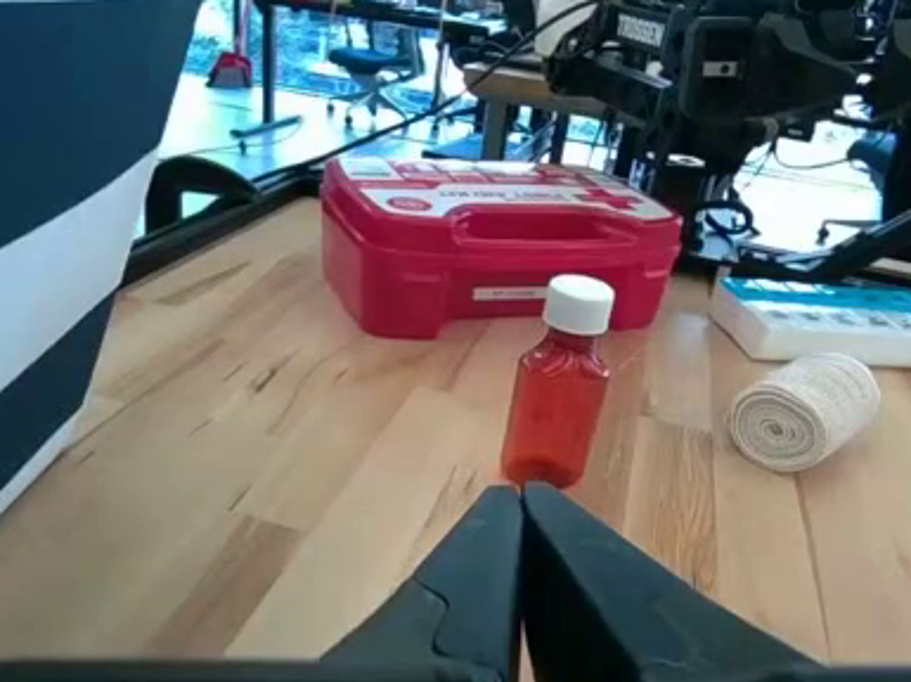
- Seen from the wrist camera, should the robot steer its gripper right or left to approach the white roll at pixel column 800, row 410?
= right
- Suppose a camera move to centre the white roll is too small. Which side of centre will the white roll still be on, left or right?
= right
